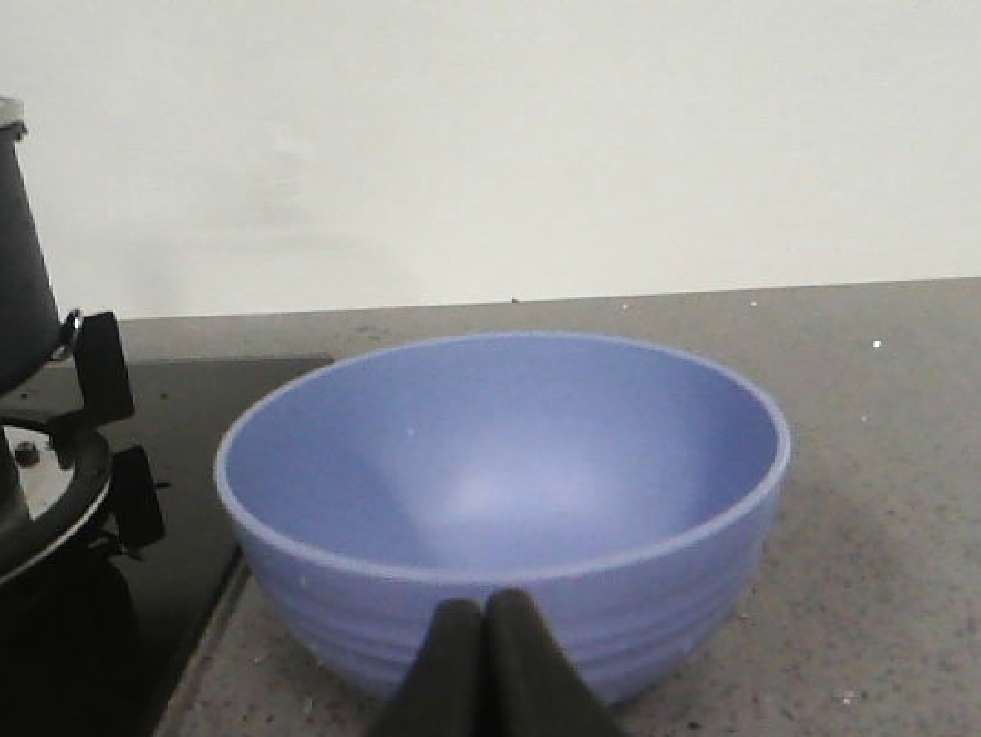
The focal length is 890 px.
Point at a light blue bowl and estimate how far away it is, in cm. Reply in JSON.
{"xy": [591, 473], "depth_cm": 29.9}
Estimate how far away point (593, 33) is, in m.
0.53
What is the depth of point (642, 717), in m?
0.24
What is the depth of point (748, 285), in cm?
60.5
